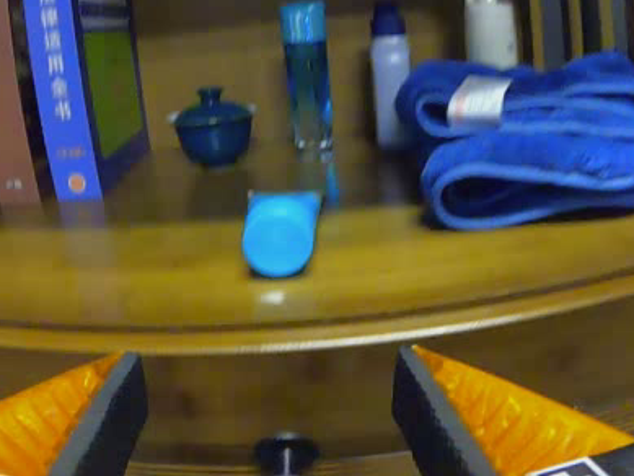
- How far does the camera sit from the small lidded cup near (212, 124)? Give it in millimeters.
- 398 millimeters.
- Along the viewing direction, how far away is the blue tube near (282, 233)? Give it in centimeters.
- 22.8 centimeters.
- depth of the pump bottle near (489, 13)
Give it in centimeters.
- 39.2 centimeters.
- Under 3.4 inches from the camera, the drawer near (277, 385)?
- Nope.
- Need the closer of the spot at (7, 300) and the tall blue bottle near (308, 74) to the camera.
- The spot at (7, 300).
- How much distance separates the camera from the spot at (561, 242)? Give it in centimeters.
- 23.7 centimeters.
